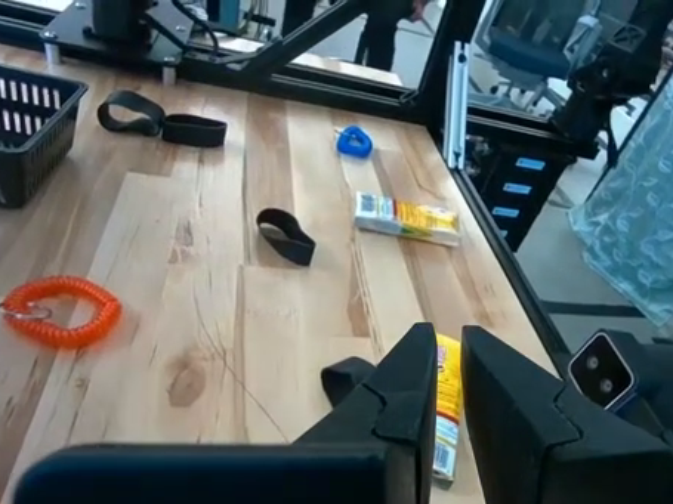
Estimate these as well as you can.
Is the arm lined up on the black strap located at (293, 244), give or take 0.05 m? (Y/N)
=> N
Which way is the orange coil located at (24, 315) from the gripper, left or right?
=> left
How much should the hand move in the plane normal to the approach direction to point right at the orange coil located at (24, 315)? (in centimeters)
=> left 21.4 cm, down 5.5 cm
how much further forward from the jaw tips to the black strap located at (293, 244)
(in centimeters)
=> 24.2 cm
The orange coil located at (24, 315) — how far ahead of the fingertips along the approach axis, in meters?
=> 0.134 m
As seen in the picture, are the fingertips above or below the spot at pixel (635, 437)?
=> above
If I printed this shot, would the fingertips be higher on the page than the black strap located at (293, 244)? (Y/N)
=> N
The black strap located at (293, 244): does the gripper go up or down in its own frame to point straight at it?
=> down
